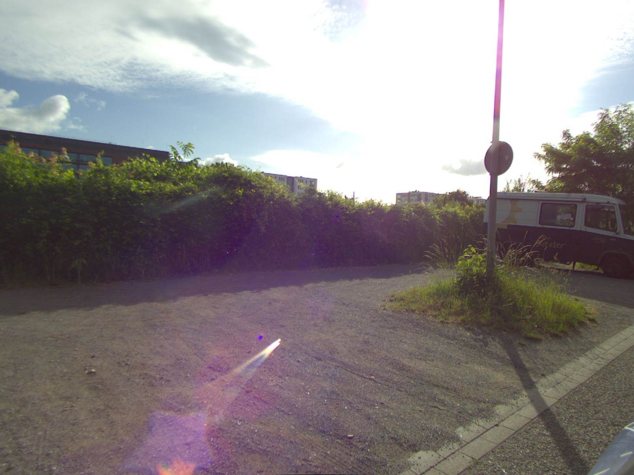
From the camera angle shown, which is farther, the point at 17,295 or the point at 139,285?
the point at 139,285

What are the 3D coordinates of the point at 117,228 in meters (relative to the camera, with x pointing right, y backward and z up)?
(-3.98, -7.91, 0.17)

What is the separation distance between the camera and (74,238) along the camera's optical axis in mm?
7407

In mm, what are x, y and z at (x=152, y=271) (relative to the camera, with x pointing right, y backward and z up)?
(-3364, -8111, -677)

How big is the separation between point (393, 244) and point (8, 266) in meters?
10.4

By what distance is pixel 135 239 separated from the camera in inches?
319

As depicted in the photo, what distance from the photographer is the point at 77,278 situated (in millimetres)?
7174

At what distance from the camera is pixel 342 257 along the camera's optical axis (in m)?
11.8

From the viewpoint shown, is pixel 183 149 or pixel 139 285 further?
pixel 183 149

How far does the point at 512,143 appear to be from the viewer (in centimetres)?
683

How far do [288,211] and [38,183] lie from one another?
18.1 ft

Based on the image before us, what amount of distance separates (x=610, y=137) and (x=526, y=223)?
4.31 metres

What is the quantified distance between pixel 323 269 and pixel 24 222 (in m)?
6.37

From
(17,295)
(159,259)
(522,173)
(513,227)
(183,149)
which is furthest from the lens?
(522,173)

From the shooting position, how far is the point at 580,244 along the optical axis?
13.0 m

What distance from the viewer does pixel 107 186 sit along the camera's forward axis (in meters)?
7.95

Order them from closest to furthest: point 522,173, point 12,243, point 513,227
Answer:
point 12,243, point 513,227, point 522,173

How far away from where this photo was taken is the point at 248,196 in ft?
32.8

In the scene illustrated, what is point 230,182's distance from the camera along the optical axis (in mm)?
10228

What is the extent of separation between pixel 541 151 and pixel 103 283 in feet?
54.5

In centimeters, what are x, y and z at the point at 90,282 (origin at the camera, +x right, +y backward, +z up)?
(-414, -724, -79)

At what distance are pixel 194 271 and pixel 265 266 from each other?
184cm
